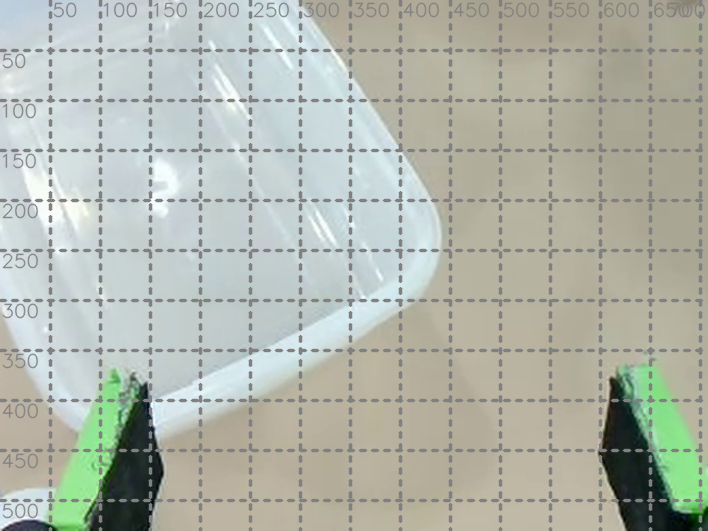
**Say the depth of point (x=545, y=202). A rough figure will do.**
Around 550 mm.

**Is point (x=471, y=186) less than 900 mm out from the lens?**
Yes.

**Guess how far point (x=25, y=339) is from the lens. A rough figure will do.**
350 mm from the camera.

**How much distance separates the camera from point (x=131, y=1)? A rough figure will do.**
Its depth is about 553 mm.

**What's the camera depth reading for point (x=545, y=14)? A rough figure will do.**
628 mm, roughly.

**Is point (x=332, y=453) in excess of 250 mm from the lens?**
Yes.

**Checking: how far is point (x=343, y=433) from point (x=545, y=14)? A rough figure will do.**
Best guess: 378 mm.

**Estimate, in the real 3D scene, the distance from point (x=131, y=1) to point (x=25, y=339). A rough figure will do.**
Just about 303 mm.

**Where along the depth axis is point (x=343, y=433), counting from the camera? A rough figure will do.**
Looks like 468 mm.

